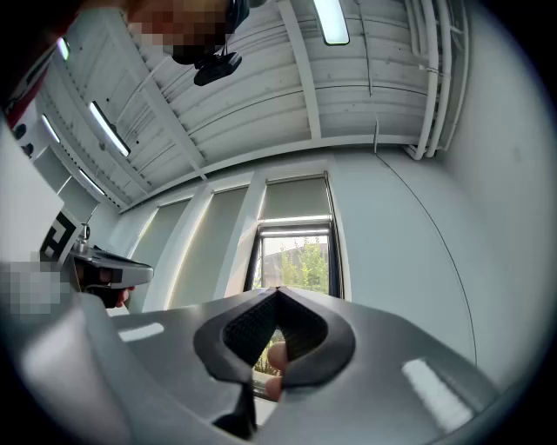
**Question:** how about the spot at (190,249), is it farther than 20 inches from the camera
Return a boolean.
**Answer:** true

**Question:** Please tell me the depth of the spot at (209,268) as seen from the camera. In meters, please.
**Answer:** approximately 1.191 meters

